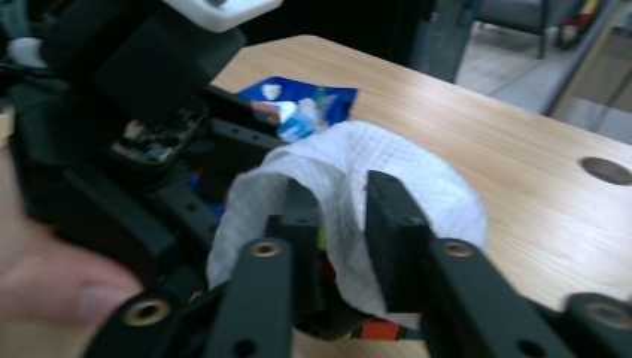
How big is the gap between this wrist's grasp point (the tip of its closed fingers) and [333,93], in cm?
24.3

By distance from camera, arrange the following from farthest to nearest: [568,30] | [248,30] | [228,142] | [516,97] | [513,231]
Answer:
[568,30] > [516,97] > [248,30] > [513,231] > [228,142]

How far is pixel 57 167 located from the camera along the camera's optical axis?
70mm

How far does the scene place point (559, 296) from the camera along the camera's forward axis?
8.68 inches

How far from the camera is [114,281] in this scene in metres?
0.071

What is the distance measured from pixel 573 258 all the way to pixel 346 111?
0.231m

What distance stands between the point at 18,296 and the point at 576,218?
36.1cm

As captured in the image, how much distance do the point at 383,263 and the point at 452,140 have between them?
0.319 m

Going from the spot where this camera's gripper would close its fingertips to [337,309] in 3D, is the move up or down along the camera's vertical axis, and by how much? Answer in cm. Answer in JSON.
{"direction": "down", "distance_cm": 3.8}

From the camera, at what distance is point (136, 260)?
0.071 m

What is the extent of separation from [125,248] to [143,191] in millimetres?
17

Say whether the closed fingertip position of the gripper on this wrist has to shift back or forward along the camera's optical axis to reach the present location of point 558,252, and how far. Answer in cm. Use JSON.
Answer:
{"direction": "forward", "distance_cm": 13.8}

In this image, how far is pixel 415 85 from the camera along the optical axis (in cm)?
49.3

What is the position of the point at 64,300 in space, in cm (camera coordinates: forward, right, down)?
(7.0, -5.4, 2.6)

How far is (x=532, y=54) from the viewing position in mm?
2723

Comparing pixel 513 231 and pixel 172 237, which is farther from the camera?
pixel 513 231

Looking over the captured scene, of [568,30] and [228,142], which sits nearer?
[228,142]

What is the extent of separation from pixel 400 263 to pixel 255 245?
0.039 meters

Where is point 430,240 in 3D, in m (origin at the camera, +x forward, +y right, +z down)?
(0.086, 0.031, 0.016)

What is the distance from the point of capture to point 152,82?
0.069m

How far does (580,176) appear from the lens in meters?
0.329

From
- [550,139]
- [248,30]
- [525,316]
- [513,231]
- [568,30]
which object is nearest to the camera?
[525,316]

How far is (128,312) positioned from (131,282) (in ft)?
0.034

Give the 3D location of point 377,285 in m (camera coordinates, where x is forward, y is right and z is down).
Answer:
(0.106, 0.021, 0.035)

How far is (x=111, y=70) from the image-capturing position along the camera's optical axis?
0.224 feet

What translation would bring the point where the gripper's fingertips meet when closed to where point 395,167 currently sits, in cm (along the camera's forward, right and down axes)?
(1.8, 2.4, -1.1)

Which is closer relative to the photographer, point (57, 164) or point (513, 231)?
point (57, 164)
